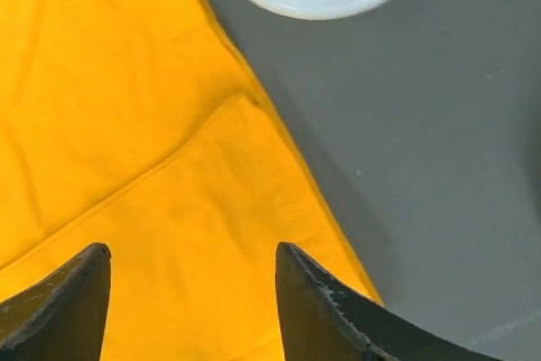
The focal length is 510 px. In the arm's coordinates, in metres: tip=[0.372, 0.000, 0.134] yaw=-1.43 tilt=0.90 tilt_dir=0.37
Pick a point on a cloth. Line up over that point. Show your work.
Cloth: at (41, 95)
Where the gripper would land: (255, 223)
Gap right in the image ≈ -0.123 m
Gap up in the image ≈ 0.069 m
Image right, in the arm's axes = (cos(yaw), sin(yaw)) = (cos(-1.43), sin(-1.43)) = (0.140, -0.990)
Image up, in the arm's axes = (-sin(yaw), cos(yaw)) = (0.990, 0.140)
Move = gap right × image right + gap up × image up = -0.123 × (0.140, -0.990) + 0.069 × (0.990, 0.140) = (0.051, 0.131) m
Goal = tip + move = (0.372, 0.000) + (0.051, 0.131) = (0.423, 0.131) m
Length of the move = √(0.051² + 0.131²) = 0.141 m
Lined up already (within 0.02 m)? 0.141 ≥ 0.02, so no
